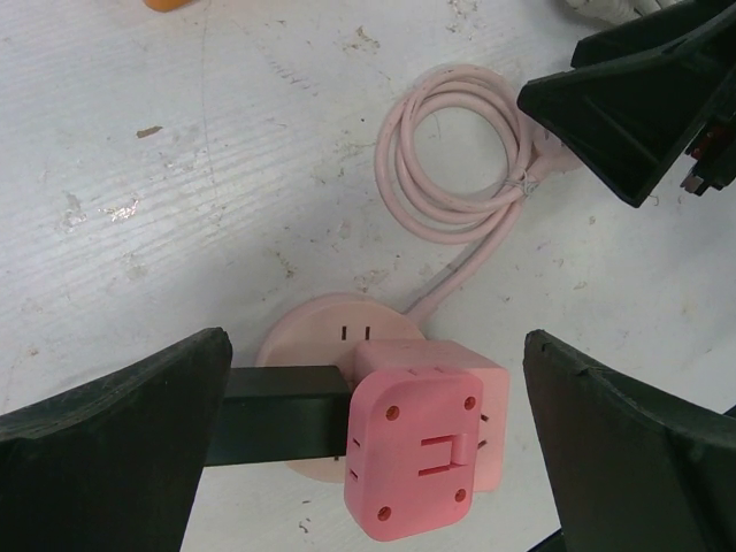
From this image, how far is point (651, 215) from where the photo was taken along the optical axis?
342mm

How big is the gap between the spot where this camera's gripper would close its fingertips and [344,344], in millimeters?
121

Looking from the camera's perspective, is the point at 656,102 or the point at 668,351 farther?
the point at 668,351

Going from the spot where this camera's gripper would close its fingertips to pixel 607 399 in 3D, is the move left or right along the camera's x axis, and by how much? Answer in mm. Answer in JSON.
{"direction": "right", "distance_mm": 42}

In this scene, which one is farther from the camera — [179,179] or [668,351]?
[668,351]

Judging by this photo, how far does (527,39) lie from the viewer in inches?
12.03

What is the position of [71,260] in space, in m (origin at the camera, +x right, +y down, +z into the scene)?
(-0.147, -0.008, 0.254)

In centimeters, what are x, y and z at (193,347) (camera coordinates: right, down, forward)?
(-4.4, 1.8, 12.7)

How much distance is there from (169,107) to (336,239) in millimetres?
109

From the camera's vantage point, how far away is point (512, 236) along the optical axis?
31.5 cm

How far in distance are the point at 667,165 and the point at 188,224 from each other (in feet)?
0.753

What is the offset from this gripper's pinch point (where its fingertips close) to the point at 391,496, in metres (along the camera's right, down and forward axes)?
(0.007, 0.065, 0.037)

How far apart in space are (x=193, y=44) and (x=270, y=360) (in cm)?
16.7

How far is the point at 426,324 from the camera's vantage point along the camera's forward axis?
1.001ft

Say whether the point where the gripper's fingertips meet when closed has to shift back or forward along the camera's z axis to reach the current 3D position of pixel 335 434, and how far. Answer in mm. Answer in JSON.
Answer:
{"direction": "forward", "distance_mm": 61}

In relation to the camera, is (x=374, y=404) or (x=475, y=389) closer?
(x=374, y=404)

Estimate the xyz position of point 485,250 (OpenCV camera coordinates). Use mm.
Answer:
(74, -16, 310)

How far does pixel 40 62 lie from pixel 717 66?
0.291m

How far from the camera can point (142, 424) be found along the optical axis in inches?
3.95

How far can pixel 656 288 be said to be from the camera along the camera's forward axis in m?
0.349

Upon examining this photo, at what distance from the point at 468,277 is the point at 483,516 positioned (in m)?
0.163

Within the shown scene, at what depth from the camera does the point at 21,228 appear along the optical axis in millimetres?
247

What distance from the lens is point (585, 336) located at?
337 mm

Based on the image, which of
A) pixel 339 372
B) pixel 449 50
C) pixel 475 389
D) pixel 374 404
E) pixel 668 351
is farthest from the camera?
pixel 668 351

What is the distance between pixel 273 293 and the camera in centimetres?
28.0

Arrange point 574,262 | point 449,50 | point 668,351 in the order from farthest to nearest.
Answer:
point 668,351 > point 574,262 > point 449,50
